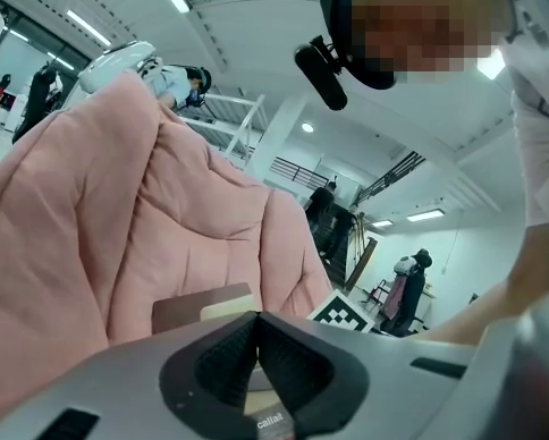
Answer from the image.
### quick q: the spot at x=255, y=119 farther from cam than the book @ x=203, y=309?
A) Yes
B) No
A) Yes

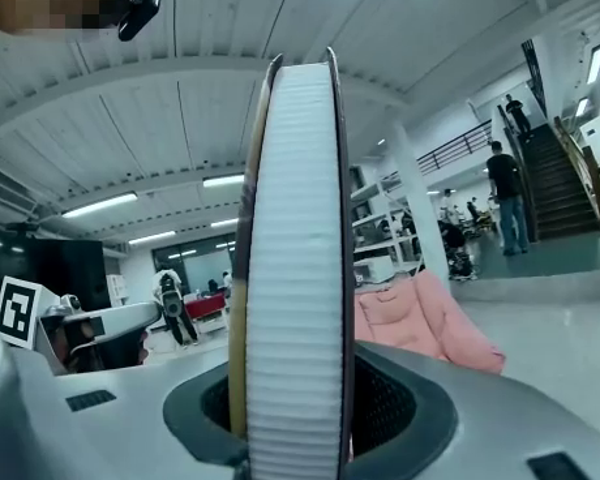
### quick q: the spot at x=198, y=159 farther from cam than the pink chair @ x=424, y=315?
A) No
B) Yes
B) Yes

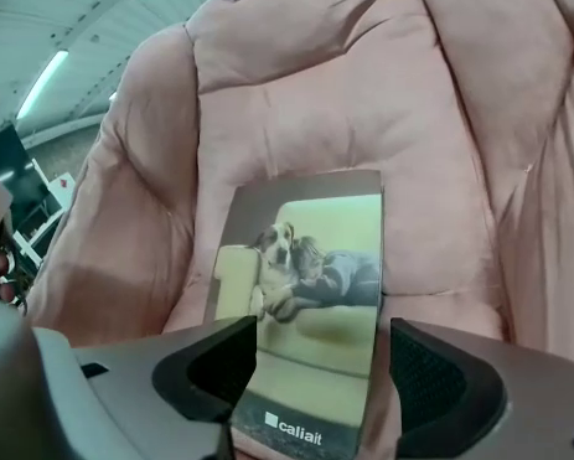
### quick q: the spot at x=275, y=159 farther from cam than the spot at x=335, y=92?
A) No
B) Yes
B) Yes

